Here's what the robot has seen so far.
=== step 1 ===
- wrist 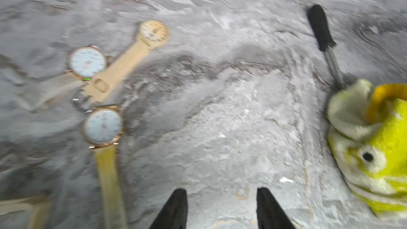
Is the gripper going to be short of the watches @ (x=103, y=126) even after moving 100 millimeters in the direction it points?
No.
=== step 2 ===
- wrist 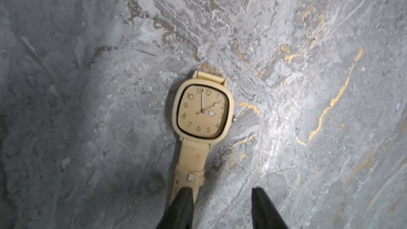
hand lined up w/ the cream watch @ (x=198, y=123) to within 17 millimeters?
No.
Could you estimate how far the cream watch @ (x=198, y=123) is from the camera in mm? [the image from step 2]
The camera is separated from the cream watch @ (x=198, y=123) by 111 millimeters.
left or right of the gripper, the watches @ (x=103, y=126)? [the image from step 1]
Aligning the TCP with the watches @ (x=103, y=126) requires a shift to the left.
